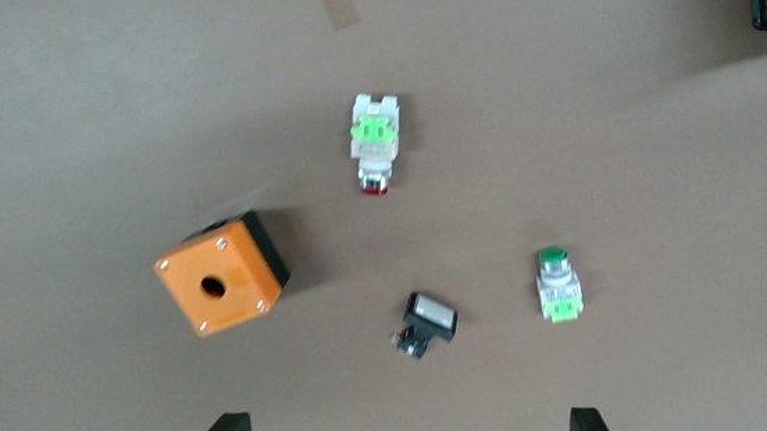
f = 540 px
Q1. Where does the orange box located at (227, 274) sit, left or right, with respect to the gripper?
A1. The answer is left.

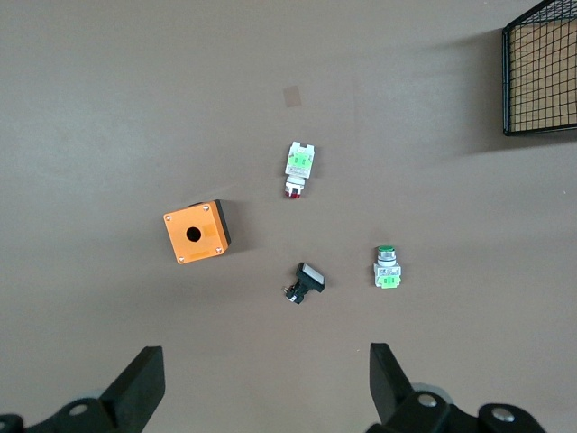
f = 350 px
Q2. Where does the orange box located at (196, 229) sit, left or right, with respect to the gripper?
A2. The answer is left.

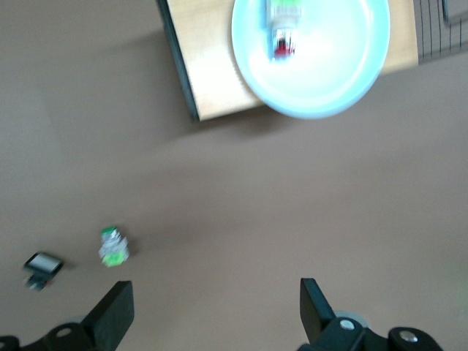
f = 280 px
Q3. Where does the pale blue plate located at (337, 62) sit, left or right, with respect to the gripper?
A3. The answer is right.

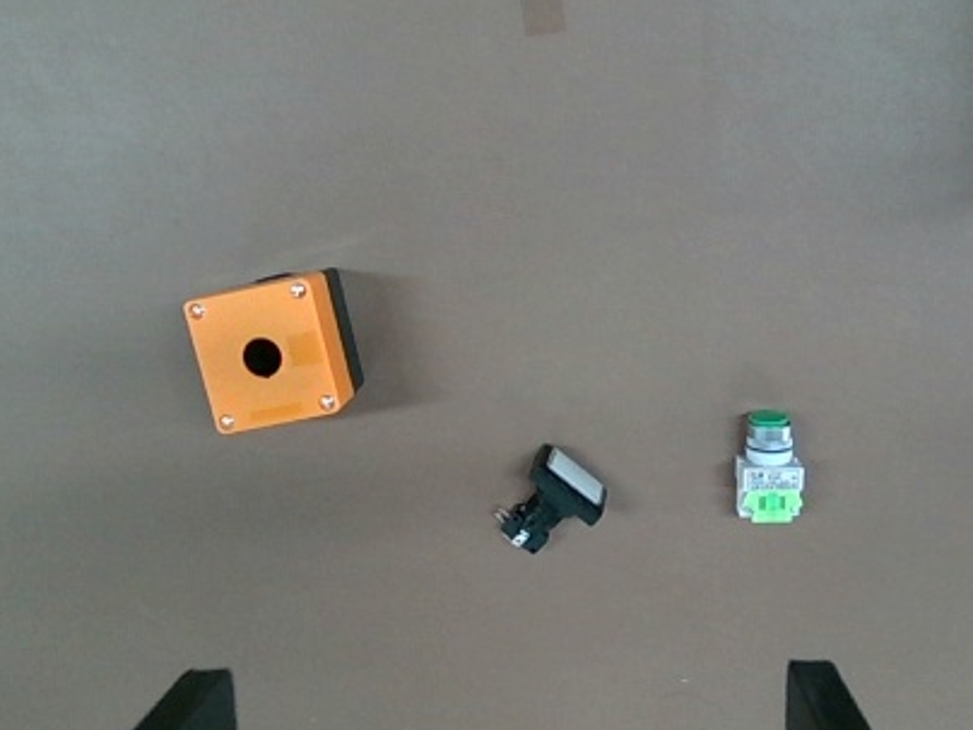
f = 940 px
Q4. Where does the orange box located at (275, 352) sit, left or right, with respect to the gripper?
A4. The answer is left.

